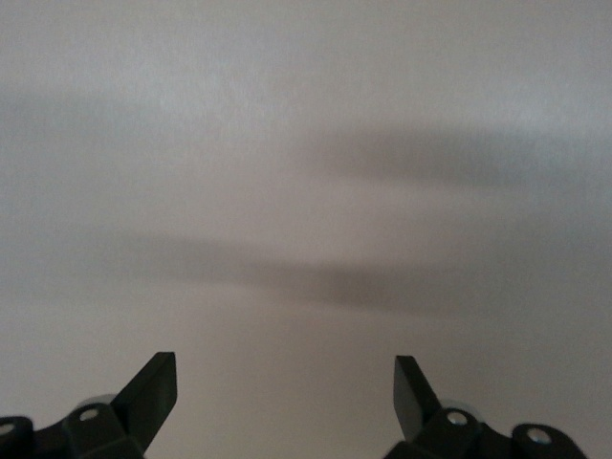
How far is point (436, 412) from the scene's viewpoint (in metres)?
0.11

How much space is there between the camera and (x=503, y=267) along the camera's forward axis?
256 mm

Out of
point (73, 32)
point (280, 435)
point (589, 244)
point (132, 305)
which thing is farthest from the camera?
point (280, 435)

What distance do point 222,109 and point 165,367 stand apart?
0.529 feet

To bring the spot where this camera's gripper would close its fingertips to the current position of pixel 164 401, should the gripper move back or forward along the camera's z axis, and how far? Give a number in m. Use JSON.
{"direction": "back", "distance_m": 0.025}

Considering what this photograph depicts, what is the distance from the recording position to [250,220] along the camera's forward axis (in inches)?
10.06

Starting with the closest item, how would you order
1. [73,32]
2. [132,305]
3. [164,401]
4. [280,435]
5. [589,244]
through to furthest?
1. [164,401]
2. [73,32]
3. [589,244]
4. [132,305]
5. [280,435]

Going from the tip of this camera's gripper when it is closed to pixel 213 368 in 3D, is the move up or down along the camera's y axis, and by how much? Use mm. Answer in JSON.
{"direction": "down", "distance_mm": 44}

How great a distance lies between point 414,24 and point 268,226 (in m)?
0.15

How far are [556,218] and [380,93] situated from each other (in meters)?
0.14

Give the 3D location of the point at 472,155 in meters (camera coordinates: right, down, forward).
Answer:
(0.105, -0.050, 0.236)

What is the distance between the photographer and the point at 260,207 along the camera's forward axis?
25.2 centimetres

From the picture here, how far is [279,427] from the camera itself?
11.98 inches

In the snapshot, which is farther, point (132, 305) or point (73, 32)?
point (132, 305)

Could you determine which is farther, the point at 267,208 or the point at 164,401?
the point at 267,208

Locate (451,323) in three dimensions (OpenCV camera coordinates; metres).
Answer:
(0.104, 0.066, 0.270)

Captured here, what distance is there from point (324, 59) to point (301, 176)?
72mm

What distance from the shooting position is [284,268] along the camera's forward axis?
0.866ft

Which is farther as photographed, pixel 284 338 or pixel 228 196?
pixel 284 338

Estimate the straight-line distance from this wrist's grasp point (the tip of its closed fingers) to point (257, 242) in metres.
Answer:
0.11

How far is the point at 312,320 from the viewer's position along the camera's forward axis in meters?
0.27

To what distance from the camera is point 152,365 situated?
0.445 feet

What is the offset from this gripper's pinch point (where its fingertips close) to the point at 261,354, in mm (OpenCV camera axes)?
(-26, 31, 121)

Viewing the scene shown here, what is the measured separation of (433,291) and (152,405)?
198 millimetres

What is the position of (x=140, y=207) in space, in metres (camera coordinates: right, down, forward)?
(-0.117, -0.018, 0.257)

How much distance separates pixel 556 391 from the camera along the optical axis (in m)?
0.28

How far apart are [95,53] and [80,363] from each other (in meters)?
0.23
